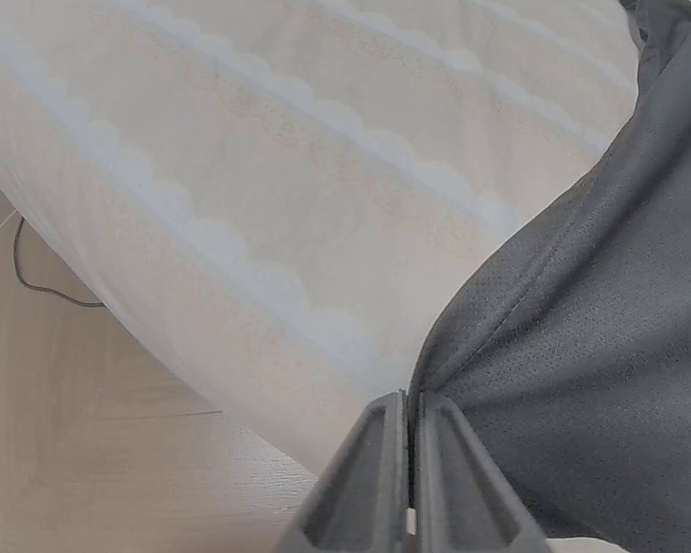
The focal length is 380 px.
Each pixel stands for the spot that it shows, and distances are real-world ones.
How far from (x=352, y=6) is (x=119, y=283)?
19.3 centimetres

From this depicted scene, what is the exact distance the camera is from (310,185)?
148 millimetres

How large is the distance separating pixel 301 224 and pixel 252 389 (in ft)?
0.202

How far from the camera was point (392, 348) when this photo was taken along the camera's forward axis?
0.422 feet

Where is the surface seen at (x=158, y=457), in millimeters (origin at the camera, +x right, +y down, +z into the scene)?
(-259, 252, 492)

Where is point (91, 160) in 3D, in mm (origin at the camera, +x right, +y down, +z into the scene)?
(-118, -48, 154)

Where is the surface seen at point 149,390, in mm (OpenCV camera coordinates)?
(-279, 167, 523)

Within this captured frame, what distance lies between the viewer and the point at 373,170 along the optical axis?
0.151 m

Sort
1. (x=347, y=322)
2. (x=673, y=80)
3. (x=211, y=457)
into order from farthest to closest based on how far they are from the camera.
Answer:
1. (x=211, y=457)
2. (x=673, y=80)
3. (x=347, y=322)

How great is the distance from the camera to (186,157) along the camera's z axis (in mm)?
152

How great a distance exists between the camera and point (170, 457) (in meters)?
0.493

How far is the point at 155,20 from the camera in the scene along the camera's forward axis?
18.3 cm

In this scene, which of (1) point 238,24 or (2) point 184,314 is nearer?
(2) point 184,314

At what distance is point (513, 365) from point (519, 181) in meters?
0.079

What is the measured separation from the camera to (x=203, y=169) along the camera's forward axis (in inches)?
5.89

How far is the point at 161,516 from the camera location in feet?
1.527

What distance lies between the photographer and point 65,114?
0.161 metres

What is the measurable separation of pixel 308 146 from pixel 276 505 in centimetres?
48.9

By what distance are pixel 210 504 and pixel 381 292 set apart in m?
0.494

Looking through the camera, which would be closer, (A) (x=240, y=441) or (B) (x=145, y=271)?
(B) (x=145, y=271)

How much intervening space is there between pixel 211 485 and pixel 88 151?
471 millimetres

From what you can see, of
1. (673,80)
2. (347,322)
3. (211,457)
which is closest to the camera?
(347,322)

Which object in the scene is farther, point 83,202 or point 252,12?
point 252,12
